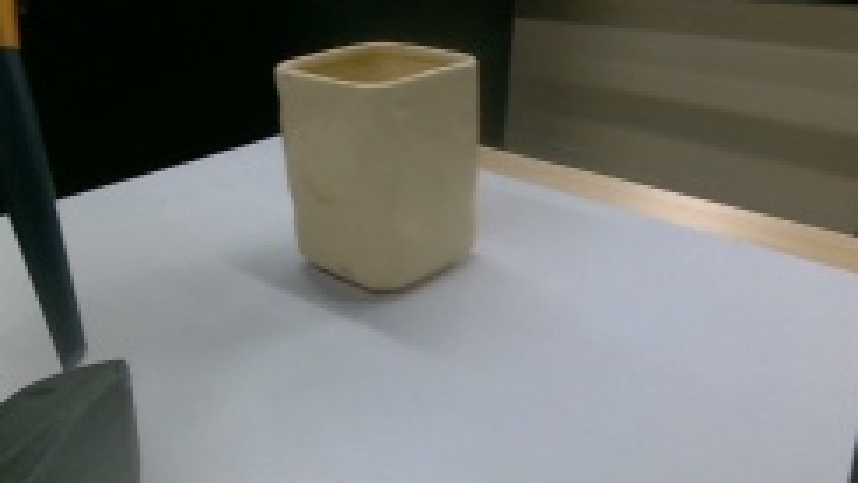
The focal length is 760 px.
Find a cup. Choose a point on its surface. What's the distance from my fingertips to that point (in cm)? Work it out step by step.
Where the fingertips would meet: pixel (485, 382), depth ≈ 11.2 cm
Cup: pixel (379, 99), depth ≈ 34.0 cm
Ahead = object depth - fingertip depth = 34.0 - 11.2 = 22.8 cm
Right of the fingertips ≈ -2.9 cm
Down from the fingertips ≈ -11.3 cm
Distance = √(ahead² + right² + down²) = √(22.8² + (-2.9)² + (-11.3)²) = 25.6 cm
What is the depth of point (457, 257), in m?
0.413
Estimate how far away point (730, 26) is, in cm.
140.4
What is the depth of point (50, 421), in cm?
7.4
